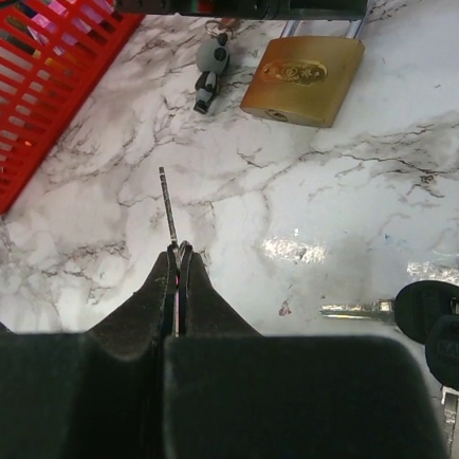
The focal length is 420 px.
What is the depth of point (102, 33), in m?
0.412
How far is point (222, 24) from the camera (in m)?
0.326
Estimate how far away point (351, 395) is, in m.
0.031
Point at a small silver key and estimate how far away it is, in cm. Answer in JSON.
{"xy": [458, 405], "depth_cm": 16.0}
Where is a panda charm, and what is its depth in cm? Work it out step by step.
Location: (212, 54)
Endpoints: (210, 106), (214, 35)
Apparent size = sqrt((214 - 210)^2 + (106 - 35)^2) = 71 px
Actual size: about 5.1 cm
Distance = focal length * actual size / apparent size = 420 * 5.1 / 71 = 30.2 cm
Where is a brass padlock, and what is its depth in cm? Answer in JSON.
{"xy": [304, 77], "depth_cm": 24.1}
